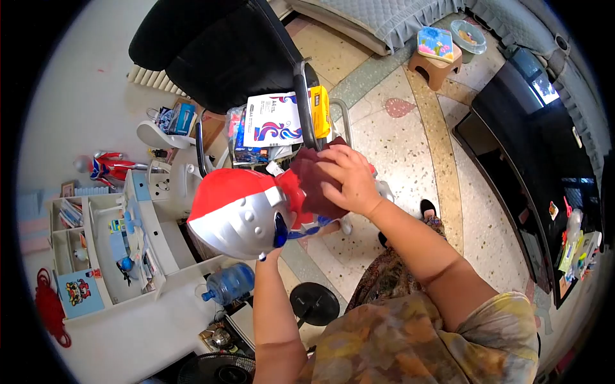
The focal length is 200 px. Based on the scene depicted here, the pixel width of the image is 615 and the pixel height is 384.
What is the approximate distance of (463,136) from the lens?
0.84 meters

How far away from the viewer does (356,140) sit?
1.14 m

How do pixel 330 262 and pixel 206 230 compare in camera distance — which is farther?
pixel 330 262

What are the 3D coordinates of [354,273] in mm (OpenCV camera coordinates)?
(241, 491, 1231)

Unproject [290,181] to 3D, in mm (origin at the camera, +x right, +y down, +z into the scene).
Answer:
(-54, -36, 384)

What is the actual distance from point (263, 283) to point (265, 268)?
3.1cm

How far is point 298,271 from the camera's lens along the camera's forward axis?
1.33 metres

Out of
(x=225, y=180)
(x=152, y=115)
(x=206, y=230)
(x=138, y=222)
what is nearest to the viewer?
(x=206, y=230)

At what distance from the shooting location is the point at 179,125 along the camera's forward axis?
45.56 inches

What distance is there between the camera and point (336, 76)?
1.17m

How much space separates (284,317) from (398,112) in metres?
1.17

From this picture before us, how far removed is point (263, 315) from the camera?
30.2cm

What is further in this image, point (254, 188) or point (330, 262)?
point (330, 262)

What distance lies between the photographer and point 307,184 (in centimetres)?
33.5

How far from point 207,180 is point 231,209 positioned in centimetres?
5.8

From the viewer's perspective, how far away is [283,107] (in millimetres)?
760

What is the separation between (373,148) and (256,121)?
699 millimetres

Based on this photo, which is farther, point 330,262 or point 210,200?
point 330,262

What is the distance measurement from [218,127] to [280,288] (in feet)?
4.95

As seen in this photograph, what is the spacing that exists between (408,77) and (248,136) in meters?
1.05

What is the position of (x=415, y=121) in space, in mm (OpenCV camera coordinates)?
(583, -466, 1009)

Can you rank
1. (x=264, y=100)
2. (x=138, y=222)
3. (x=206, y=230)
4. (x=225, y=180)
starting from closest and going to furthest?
1. (x=206, y=230)
2. (x=225, y=180)
3. (x=264, y=100)
4. (x=138, y=222)

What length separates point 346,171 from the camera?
1.083 ft
